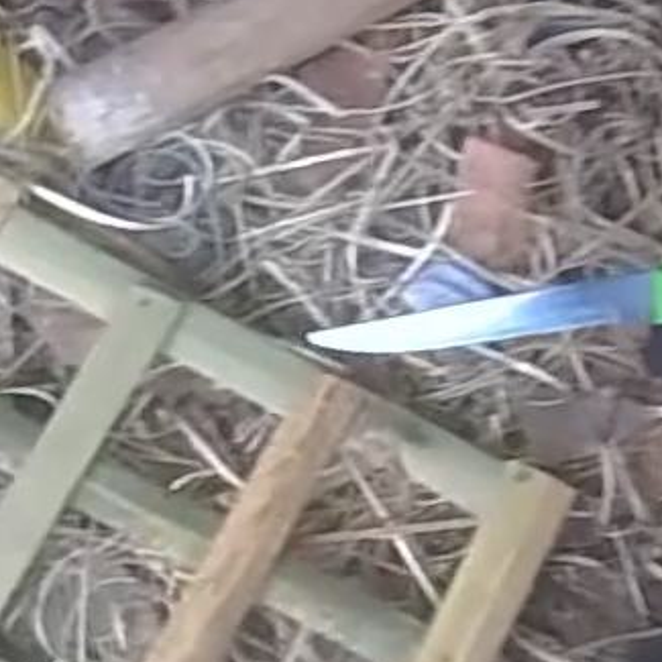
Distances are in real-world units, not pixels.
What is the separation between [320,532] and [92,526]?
0.345 ft

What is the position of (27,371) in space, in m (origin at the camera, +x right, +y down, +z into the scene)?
(-0.148, 0.021, 0.591)

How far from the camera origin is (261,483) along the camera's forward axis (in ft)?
1.731

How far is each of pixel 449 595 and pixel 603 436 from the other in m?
0.108

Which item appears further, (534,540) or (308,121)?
(308,121)

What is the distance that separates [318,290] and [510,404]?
11.2 centimetres

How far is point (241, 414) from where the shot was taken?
57.7 cm

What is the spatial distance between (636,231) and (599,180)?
1.27 inches

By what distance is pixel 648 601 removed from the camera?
1.827 ft

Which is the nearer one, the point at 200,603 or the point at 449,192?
the point at 200,603

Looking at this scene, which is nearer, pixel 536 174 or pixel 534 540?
pixel 534 540

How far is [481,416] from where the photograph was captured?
56.1cm

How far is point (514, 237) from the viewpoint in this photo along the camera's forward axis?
578 millimetres

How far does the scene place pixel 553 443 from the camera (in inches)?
21.51

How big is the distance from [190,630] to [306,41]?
29.8 centimetres

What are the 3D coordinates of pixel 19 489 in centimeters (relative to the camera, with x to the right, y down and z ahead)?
(-14.0, 7.3, 54.1)

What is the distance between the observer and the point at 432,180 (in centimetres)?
58.9

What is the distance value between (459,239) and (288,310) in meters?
0.094

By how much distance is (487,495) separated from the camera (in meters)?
0.528

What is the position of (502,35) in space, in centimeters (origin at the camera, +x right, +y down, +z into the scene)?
(8.9, -15.2, 60.6)

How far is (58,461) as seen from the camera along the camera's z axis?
543 mm
